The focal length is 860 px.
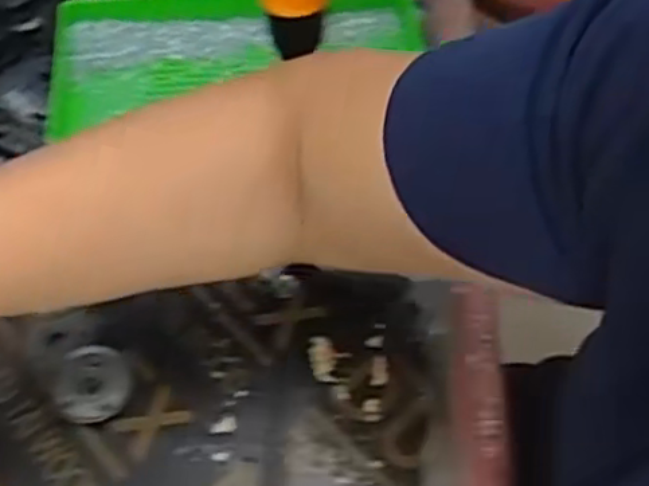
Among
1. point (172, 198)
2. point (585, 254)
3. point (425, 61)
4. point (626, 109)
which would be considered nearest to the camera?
point (626, 109)

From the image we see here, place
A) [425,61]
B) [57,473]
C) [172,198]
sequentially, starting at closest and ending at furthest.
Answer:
[425,61]
[172,198]
[57,473]

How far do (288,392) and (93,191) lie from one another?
16.2 cm

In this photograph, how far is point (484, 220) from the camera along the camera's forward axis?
1.106 ft

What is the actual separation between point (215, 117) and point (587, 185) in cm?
18.1

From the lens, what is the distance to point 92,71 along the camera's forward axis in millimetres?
594

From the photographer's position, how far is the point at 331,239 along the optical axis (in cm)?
40.9

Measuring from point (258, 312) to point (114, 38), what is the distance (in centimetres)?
23.9

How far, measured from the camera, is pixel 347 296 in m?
0.50

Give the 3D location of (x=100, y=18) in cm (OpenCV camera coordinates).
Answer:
(-15.9, -16.0, 60.2)

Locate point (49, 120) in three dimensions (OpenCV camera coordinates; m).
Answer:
(-0.186, -0.083, 0.572)

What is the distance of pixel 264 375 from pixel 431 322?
101mm

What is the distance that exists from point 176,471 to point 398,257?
0.16 meters

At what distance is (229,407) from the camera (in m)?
0.46

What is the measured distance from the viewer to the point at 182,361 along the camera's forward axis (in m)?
0.48

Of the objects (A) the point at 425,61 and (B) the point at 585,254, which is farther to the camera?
(A) the point at 425,61

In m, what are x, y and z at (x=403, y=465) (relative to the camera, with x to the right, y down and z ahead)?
(0.041, 0.116, 0.447)

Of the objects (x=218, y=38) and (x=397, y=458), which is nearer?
(x=397, y=458)

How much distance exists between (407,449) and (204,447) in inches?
4.21

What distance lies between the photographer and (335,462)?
446 millimetres

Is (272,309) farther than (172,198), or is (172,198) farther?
(272,309)

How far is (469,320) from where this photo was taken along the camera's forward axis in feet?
1.61

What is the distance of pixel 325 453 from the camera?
448 millimetres
